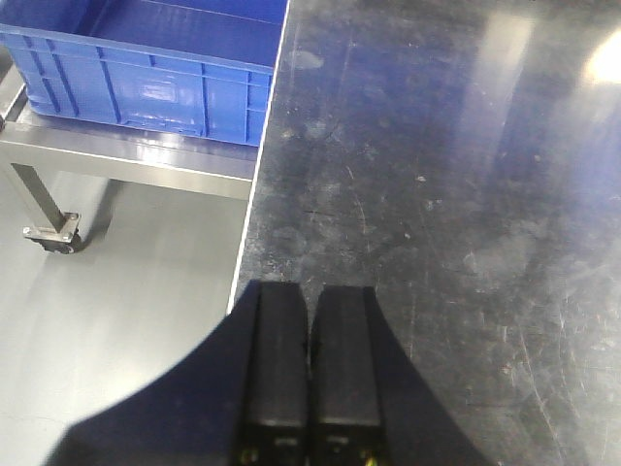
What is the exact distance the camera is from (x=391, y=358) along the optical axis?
0.301 ft

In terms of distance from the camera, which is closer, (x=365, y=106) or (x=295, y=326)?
(x=295, y=326)

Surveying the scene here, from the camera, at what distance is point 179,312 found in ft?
3.42

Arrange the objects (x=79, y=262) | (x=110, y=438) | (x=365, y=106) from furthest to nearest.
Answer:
(x=79, y=262) → (x=365, y=106) → (x=110, y=438)

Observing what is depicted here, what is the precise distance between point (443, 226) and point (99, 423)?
0.723 feet

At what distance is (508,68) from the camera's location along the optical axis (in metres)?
0.34

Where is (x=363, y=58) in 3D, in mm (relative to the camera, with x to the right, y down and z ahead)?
(43, -104, 330)

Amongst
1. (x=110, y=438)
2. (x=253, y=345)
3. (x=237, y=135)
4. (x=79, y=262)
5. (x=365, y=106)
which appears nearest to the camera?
(x=110, y=438)

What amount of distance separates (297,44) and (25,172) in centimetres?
67.4

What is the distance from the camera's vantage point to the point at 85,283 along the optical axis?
1055mm

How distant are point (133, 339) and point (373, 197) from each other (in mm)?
875

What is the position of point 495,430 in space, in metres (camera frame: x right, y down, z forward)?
(0.082, 0.093, 0.204)

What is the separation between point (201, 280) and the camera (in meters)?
1.09

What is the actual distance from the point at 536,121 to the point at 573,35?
0.369 feet

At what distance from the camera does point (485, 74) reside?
336 mm

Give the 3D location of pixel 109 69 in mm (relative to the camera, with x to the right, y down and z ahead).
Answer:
(-265, -195, 670)

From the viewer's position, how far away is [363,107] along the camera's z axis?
0.30 metres

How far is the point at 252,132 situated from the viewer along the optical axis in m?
0.76

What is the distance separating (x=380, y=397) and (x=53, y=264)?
1.14m

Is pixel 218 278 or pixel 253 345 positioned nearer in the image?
pixel 253 345

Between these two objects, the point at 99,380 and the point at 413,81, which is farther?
the point at 99,380

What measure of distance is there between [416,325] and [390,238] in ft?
0.16

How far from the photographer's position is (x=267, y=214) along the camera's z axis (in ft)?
0.82
